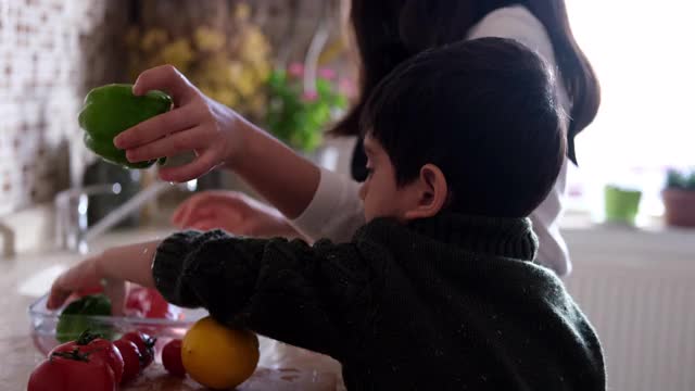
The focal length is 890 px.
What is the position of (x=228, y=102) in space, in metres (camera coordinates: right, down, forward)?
(-0.29, -0.22, 2.15)

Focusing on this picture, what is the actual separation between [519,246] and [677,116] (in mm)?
1946

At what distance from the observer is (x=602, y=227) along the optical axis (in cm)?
248

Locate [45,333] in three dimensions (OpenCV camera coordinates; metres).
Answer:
(-0.37, 0.17, 1.09)

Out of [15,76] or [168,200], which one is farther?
[168,200]

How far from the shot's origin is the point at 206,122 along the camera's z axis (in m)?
0.89

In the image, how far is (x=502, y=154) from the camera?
82 centimetres

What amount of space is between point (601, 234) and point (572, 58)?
1.46 m

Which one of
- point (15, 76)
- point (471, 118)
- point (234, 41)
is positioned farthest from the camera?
point (234, 41)

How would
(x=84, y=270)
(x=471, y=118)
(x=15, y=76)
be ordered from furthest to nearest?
1. (x=15, y=76)
2. (x=84, y=270)
3. (x=471, y=118)

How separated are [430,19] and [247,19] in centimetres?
125

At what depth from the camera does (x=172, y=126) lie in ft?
2.83

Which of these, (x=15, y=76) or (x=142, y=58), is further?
(x=142, y=58)

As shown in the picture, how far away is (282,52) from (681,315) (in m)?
1.26

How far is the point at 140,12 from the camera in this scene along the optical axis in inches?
90.8

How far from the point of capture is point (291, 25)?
2.40 m

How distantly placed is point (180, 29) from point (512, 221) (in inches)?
63.7

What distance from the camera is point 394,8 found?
1.30 meters

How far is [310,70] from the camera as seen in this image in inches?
92.8

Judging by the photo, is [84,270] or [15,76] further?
[15,76]

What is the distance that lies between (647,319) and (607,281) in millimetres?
141

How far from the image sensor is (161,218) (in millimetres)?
2096

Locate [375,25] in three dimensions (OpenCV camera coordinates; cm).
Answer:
(4, -25, 132)
